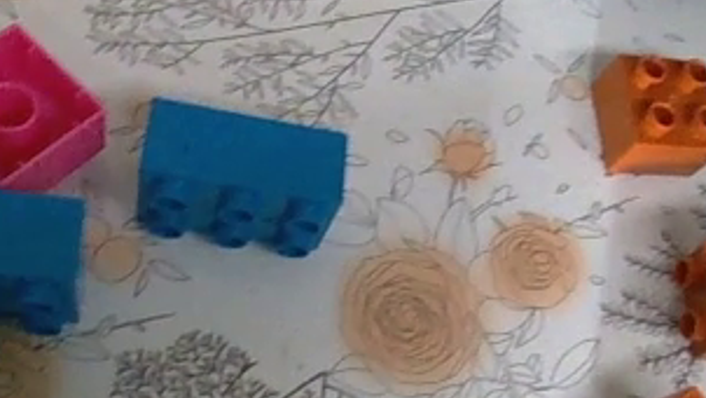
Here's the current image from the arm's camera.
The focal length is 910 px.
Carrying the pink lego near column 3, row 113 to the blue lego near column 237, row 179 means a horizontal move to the right in the frame.
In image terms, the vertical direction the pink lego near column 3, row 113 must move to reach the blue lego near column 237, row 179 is down.
